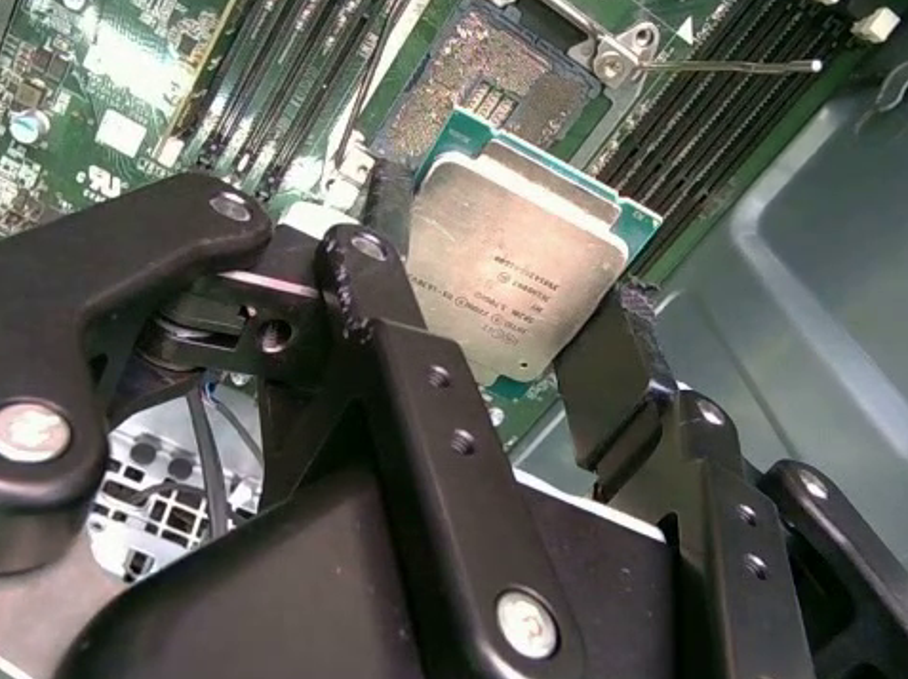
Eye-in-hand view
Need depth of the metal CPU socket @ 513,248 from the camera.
14.1 cm

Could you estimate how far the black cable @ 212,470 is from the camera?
25.4 cm

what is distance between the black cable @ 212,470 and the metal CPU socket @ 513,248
16.0 cm

